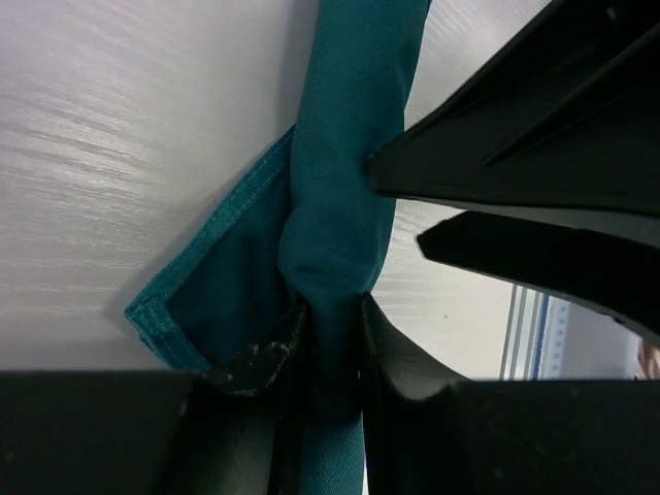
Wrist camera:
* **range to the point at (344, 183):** 129 mm.
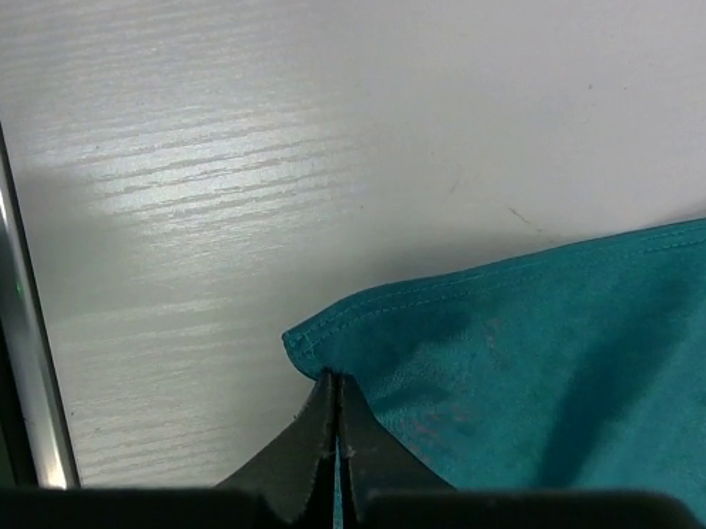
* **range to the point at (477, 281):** 180 mm.
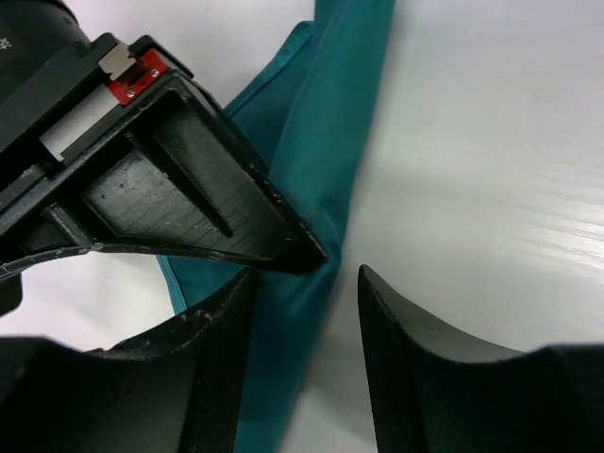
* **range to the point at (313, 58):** 176 mm.
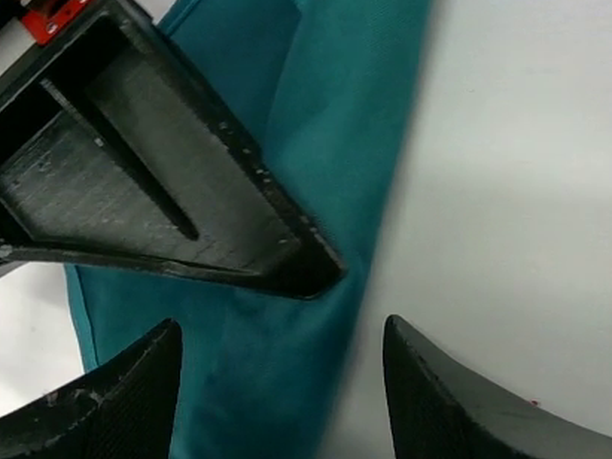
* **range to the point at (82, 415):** 86 mm.
